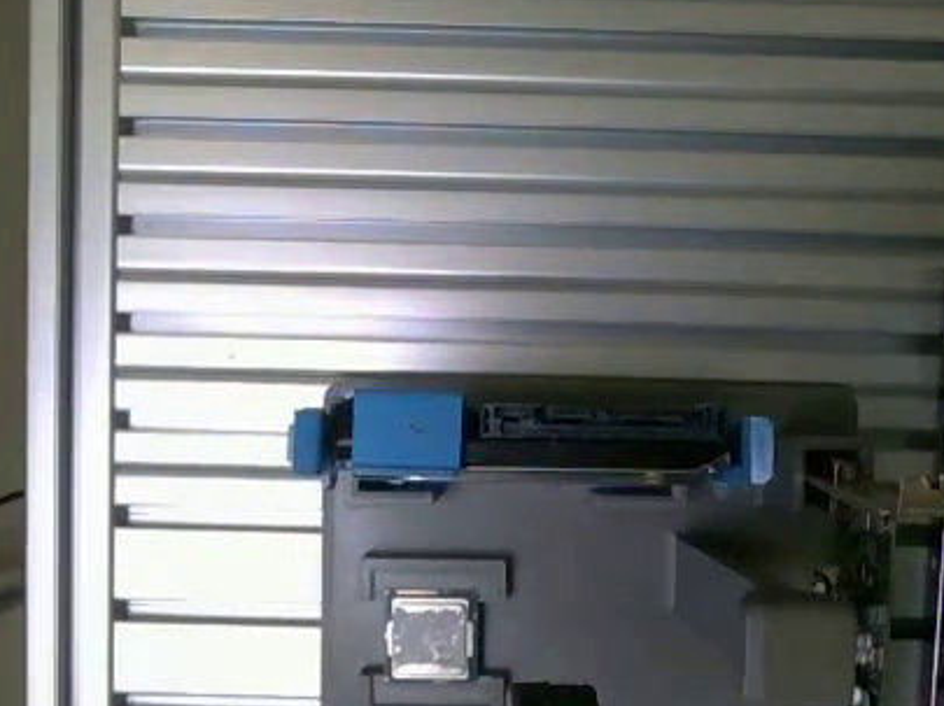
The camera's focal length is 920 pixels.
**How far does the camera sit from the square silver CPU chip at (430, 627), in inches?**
14.2 inches

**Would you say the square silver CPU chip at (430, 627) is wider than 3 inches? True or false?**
false

